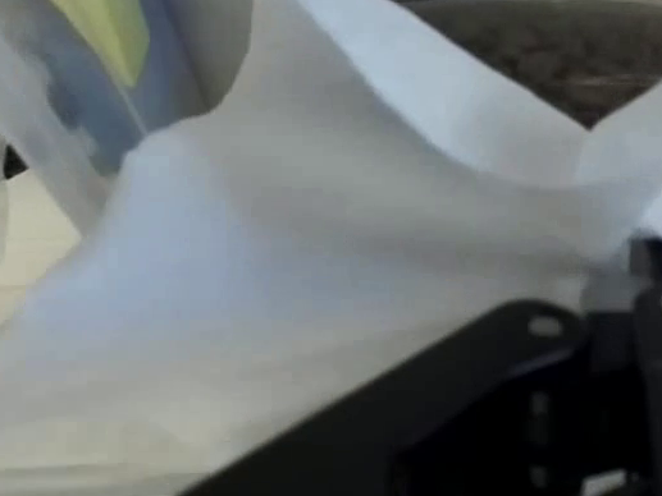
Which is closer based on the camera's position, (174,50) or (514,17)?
(514,17)

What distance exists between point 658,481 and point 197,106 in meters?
0.26

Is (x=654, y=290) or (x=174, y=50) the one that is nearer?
(x=654, y=290)

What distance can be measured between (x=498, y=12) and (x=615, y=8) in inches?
1.22

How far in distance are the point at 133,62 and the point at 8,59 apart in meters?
0.10

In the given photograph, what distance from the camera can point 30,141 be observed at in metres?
0.16

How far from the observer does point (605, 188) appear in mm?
146

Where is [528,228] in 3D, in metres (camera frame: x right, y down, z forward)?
(0.032, -0.003, 0.152)

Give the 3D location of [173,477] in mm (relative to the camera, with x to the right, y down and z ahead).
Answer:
(-61, 92, 405)

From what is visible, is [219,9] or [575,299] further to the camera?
[219,9]

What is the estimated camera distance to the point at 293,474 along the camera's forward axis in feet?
0.32

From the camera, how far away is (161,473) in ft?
1.33

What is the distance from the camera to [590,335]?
12.2cm

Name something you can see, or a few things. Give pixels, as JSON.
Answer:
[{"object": "paper towel", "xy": [395, 205]}]

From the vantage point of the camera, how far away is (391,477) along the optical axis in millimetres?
96

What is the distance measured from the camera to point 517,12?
0.24m

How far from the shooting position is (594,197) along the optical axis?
0.481 feet

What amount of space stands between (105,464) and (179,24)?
19.8 centimetres
